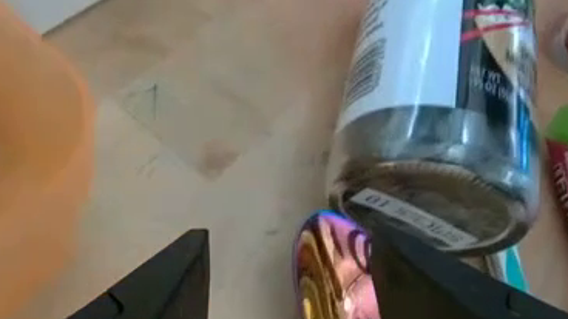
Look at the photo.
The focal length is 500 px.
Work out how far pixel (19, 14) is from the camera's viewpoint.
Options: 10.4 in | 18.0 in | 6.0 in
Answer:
6.0 in
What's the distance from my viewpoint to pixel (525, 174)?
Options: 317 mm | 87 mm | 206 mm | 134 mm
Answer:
134 mm
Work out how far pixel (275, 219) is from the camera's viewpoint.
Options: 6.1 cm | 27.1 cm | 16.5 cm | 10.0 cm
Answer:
16.5 cm
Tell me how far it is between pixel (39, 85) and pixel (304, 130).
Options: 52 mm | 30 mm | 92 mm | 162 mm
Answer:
92 mm
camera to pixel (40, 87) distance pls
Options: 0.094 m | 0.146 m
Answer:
0.146 m
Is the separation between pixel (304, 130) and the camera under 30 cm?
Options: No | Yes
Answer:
Yes
